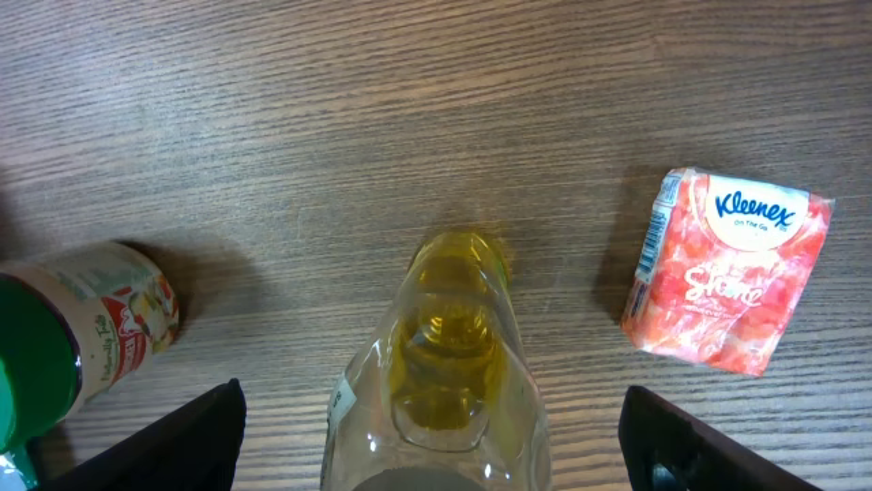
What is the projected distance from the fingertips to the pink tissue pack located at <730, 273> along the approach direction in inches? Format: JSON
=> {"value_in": 3.0}
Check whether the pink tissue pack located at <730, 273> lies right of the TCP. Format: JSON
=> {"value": true}
